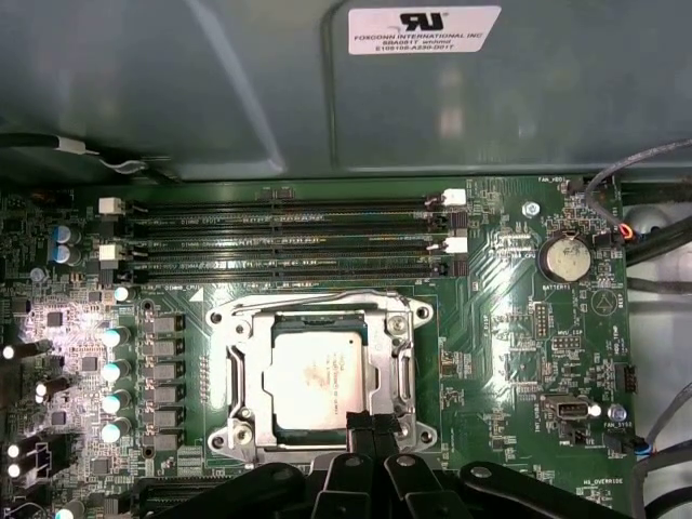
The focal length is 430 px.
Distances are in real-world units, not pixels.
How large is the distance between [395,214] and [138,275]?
0.118m

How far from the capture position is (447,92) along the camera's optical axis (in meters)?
0.118

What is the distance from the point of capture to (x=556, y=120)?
140mm

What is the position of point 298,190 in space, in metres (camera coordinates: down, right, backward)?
(-0.034, -0.022, -0.197)

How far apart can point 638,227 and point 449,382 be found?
0.125m

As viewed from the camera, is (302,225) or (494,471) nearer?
(494,471)

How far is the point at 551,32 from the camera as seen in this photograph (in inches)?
3.55

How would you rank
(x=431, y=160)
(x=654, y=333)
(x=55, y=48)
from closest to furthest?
(x=55, y=48) < (x=431, y=160) < (x=654, y=333)

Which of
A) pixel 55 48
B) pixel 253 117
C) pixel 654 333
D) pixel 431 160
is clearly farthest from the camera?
pixel 654 333

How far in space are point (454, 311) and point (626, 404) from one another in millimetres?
90

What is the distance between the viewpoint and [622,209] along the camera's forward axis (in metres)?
0.200

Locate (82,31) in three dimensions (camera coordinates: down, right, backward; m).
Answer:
(-0.051, -0.057, -0.092)

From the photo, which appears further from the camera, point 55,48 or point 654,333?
point 654,333

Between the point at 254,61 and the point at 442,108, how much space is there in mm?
59

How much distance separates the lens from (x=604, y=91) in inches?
4.70

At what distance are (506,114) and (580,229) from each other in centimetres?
9.2

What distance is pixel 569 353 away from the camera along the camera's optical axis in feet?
0.642

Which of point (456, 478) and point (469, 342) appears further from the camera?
point (469, 342)

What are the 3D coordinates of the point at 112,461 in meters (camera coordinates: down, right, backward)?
(0.089, -0.106, -0.192)

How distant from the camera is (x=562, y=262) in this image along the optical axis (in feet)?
0.628

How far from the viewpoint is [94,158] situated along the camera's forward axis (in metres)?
0.169

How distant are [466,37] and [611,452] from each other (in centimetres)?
19.4

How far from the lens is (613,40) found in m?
0.094
